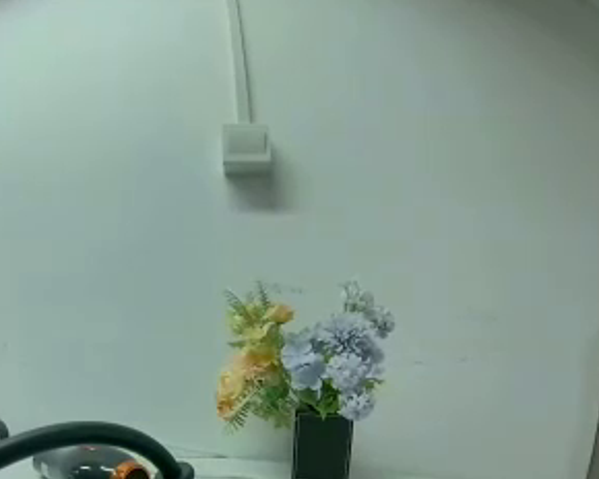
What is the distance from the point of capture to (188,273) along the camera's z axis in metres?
0.566

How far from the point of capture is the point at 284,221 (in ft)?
2.081

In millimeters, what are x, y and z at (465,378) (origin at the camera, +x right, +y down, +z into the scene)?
(378, 272, 645)

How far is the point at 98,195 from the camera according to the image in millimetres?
569

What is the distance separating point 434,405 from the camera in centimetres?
61.2

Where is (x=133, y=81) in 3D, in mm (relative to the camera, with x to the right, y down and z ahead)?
(-348, -390, 660)

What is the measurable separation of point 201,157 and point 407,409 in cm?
66.0

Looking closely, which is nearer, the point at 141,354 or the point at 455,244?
the point at 141,354

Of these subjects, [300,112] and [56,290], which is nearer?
[56,290]

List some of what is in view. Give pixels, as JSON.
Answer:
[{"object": "black cord", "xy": [3, 455]}]

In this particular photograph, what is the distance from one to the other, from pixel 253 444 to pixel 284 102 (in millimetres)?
715

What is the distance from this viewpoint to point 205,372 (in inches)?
20.58

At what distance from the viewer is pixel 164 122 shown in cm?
64.2

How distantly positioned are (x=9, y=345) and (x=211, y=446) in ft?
1.626

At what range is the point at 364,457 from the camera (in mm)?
548

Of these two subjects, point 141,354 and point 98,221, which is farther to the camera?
point 98,221

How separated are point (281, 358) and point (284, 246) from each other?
0.276 m

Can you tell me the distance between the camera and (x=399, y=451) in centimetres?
56.9
